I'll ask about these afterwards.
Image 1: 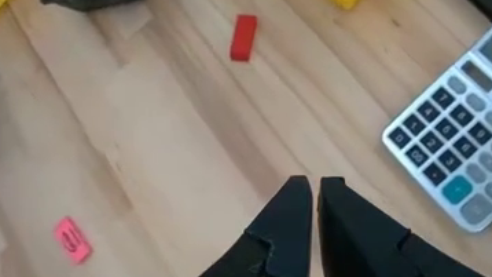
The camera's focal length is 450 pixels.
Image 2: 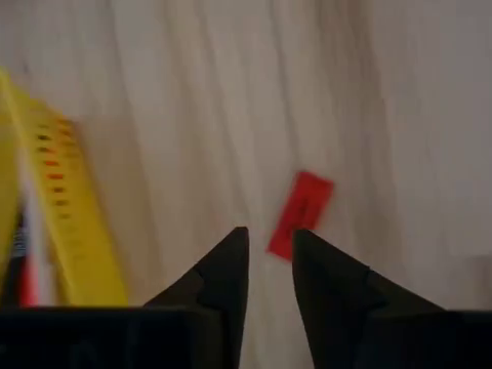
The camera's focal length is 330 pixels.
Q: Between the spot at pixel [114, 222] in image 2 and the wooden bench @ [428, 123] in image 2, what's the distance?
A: 19.0 cm
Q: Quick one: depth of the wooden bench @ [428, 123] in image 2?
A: 17.9 cm
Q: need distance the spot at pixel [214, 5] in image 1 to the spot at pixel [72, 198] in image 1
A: 25.7 cm
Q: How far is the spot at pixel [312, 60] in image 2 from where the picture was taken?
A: 18.7 cm
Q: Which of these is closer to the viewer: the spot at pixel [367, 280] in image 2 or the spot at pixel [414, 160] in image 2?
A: The spot at pixel [367, 280] in image 2
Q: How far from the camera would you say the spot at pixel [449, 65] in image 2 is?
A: 17.6 cm
